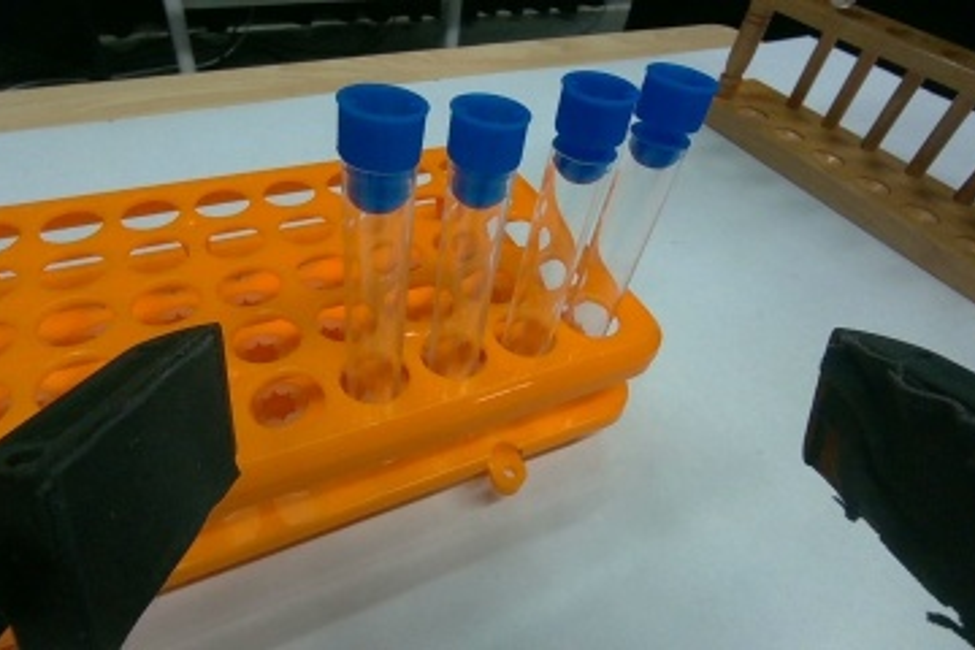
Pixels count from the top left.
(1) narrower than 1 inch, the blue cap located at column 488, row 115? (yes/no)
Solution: Yes
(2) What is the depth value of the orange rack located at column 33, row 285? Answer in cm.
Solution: 16.3 centimetres or so.
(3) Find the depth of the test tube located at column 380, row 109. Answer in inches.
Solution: About 4.1 inches.
